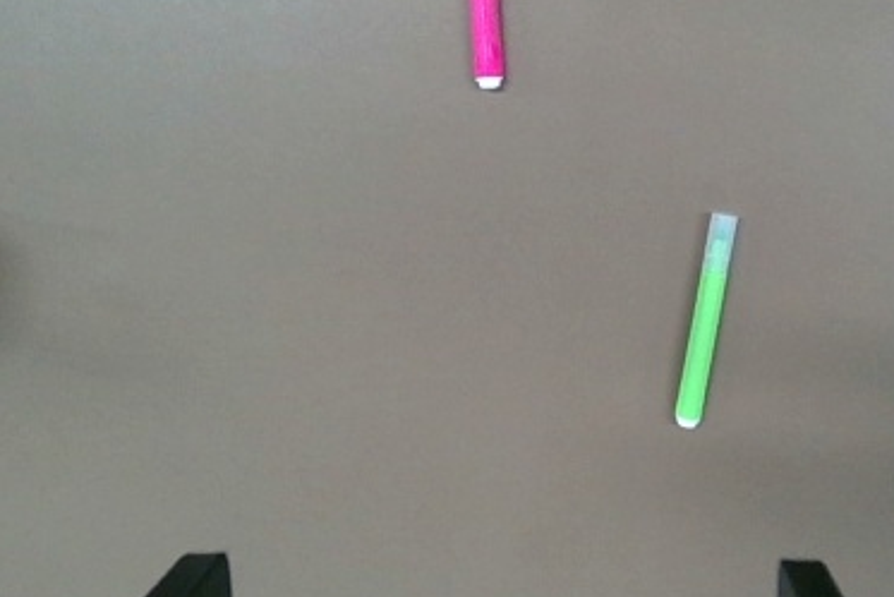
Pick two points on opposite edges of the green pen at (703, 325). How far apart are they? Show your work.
Physical size ~ 13.4 cm
Endpoints: (685, 428), (725, 213)
Size in pixels = sqrt((725 - 685)**2 + (428 - 213)**2) = 219 px
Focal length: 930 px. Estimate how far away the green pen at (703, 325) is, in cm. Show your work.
Distance from the camera = focal length * physical size / size in pixels = 930 * 13.4 / 219 = 56.9 cm
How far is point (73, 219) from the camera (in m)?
0.56
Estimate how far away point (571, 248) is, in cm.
55.9
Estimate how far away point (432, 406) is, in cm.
57.6
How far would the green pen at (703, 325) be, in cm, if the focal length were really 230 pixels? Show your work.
Distance from the camera = focal length * physical size / size in pixels = 230 * 13.4 / 219 = 14.1 cm
